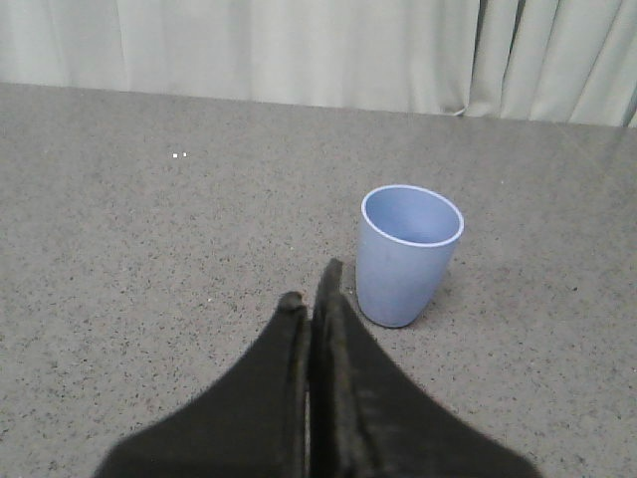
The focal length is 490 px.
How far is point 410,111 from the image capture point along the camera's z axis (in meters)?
0.78

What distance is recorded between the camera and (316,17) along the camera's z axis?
688 mm

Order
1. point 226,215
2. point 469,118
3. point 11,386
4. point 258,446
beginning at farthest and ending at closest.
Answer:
point 469,118
point 226,215
point 11,386
point 258,446

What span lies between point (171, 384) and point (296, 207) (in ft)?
0.81

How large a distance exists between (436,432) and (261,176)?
537mm

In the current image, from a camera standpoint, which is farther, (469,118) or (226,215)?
(469,118)

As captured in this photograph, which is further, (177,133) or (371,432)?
(177,133)

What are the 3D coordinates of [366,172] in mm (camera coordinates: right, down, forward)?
(60, -56, 621)

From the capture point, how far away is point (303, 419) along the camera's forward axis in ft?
0.27

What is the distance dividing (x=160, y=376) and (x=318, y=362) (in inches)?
11.66

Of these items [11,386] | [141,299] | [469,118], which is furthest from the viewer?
[469,118]

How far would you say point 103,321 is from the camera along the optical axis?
396 millimetres

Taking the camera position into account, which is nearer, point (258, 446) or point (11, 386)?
point (258, 446)

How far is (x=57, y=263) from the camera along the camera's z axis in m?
0.44

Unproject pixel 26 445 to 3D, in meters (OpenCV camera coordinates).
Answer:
(-0.186, 0.145, 0.312)

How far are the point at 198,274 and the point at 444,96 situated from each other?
507 millimetres

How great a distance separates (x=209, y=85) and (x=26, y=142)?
0.26 metres

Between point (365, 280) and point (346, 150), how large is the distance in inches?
11.94

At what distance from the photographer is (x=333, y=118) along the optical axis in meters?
0.74

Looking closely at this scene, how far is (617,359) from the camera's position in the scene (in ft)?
1.35

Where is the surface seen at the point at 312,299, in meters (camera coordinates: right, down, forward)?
(-0.007, 0.074, 0.436)

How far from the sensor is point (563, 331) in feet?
1.42

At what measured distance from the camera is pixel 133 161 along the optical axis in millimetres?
590
